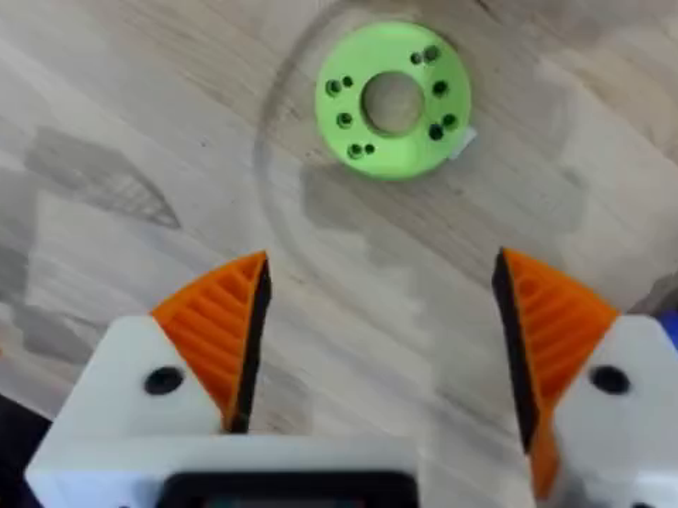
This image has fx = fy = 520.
What's the depth of the point at x=332, y=208 in this frame (centimetres)? Round it. Answer in a sentence.
Relative to the camera, the point at x=332, y=208 sits at a depth of 34 centimeters.
Estimate depth: the point at x=133, y=284. Use centimetres. Round it. Answer in a sentence.
The point at x=133, y=284 has a depth from the camera of 38 centimeters.
Between the point at x=612, y=274 and the point at x=399, y=397, which is nearer the lens? Answer in a sentence.
Between the point at x=399, y=397 and the point at x=612, y=274, the one closer to the camera is the point at x=612, y=274.
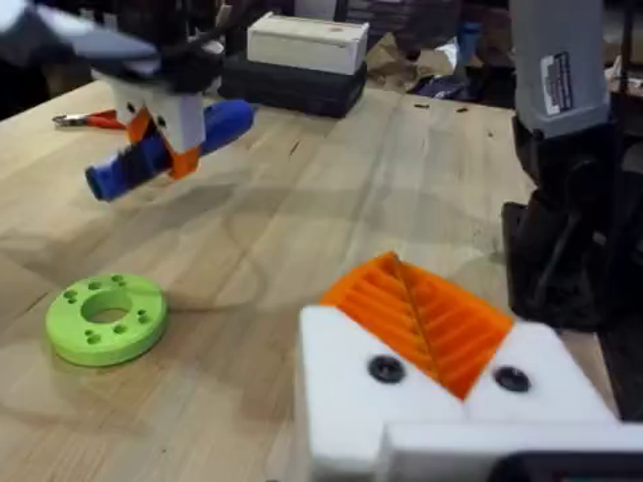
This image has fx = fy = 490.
What's the depth of the screwdriver at x=164, y=149 in this frame (centimetres)? Round it. Answer in a sentence.
Relative to the camera, the screwdriver at x=164, y=149 sits at a depth of 45 centimeters.
Estimate depth: the table at x=295, y=201. Use centimetres. Round it. Answer in a sentence.
The table at x=295, y=201 has a depth from the camera of 57 centimeters.
Between the point at x=528, y=268 and the point at x=55, y=42, which is nearer the lens? Answer in a sentence.
Between the point at x=55, y=42 and the point at x=528, y=268, the one closer to the camera is the point at x=55, y=42.
